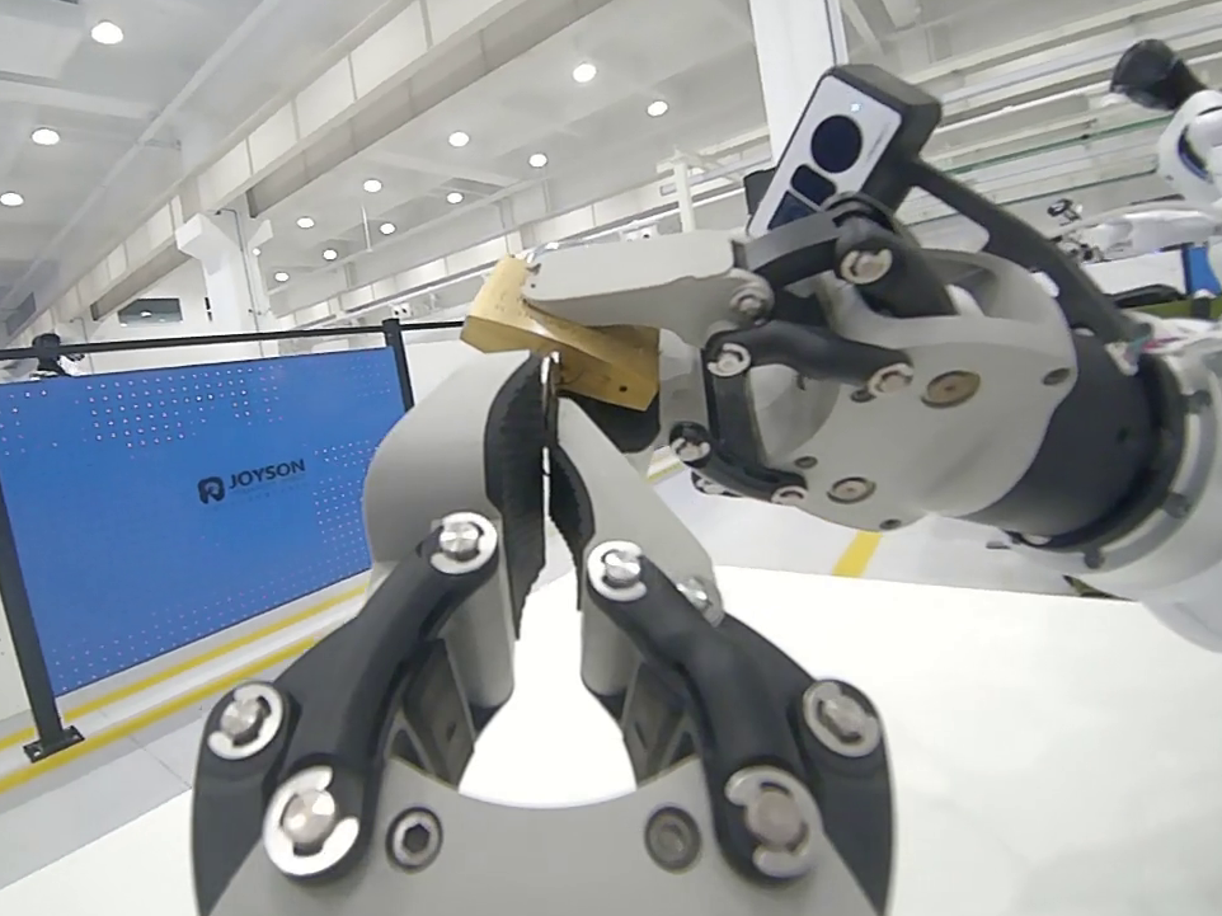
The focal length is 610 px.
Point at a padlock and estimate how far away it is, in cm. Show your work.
Location: (545, 334)
Edge pixels: (478, 293), (658, 383)
Span in the image = sqrt((658 - 478)**2 + (383 - 293)**2) = 201 px
True span ~ 4.6 cm
Depth = focal length * true span / span in the image = 610 * 4.6 / 201 = 14.0 cm
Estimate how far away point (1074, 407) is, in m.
0.134
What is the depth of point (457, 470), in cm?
10.2
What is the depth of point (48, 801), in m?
1.368
